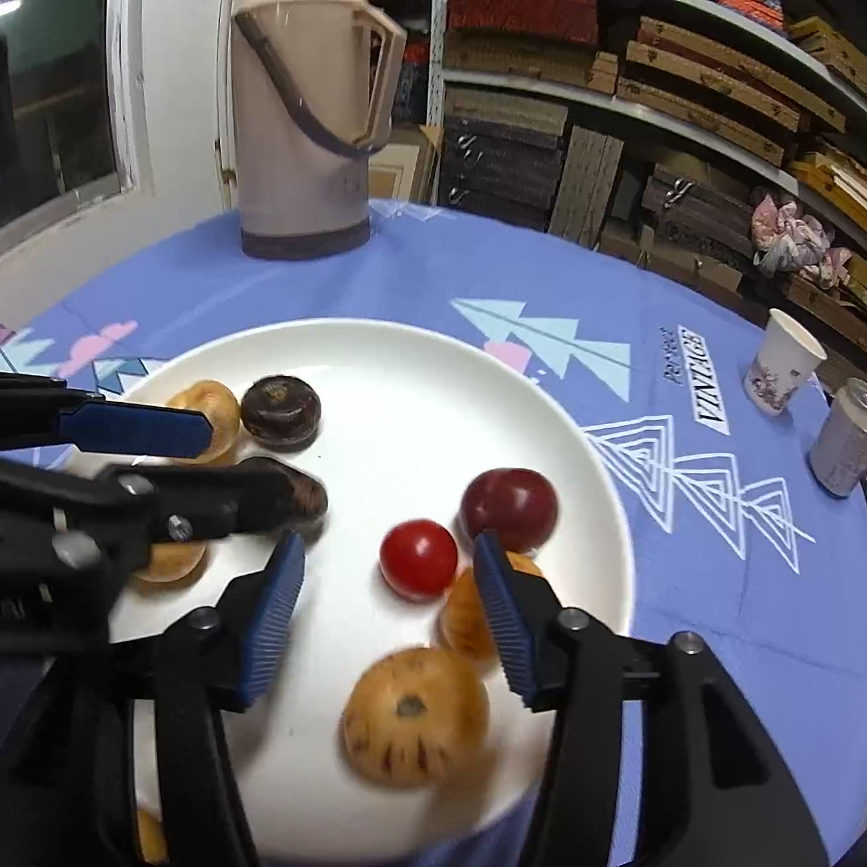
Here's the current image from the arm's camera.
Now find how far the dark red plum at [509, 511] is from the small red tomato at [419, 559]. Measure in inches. 1.5 inches.
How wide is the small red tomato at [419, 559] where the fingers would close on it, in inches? 1.1 inches.
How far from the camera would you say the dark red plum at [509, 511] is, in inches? 5.7 inches.
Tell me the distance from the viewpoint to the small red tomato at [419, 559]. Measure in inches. 5.5 inches.
